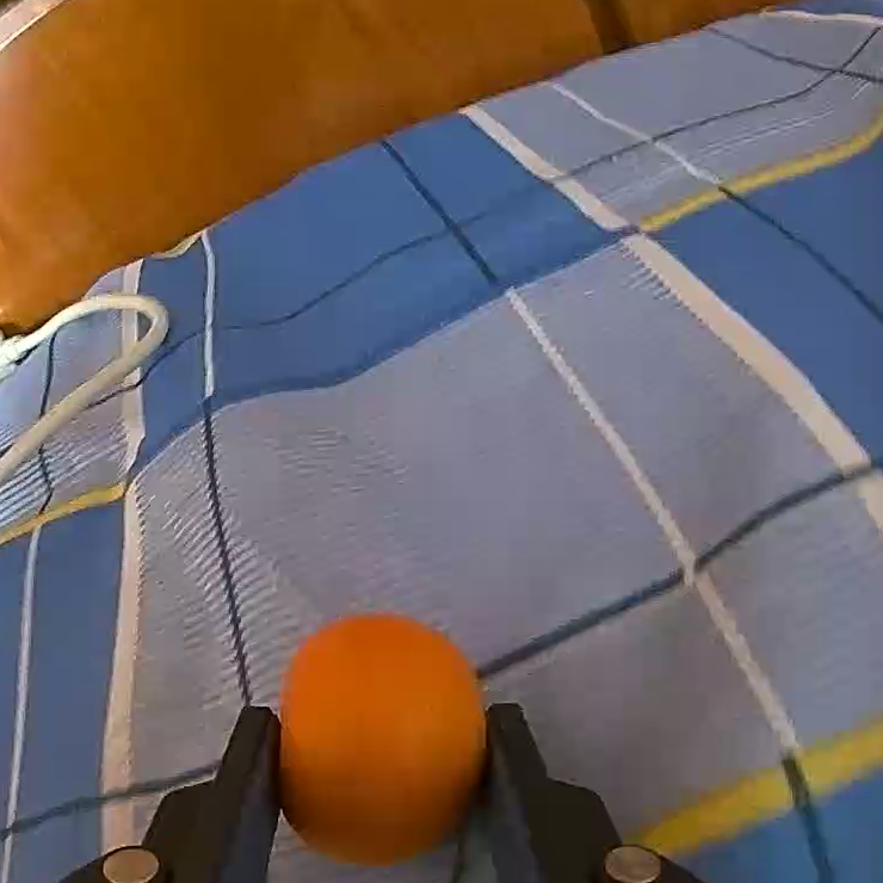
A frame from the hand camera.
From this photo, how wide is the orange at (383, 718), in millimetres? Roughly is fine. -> 31mm.
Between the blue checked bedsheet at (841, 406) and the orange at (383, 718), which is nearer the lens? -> The orange.
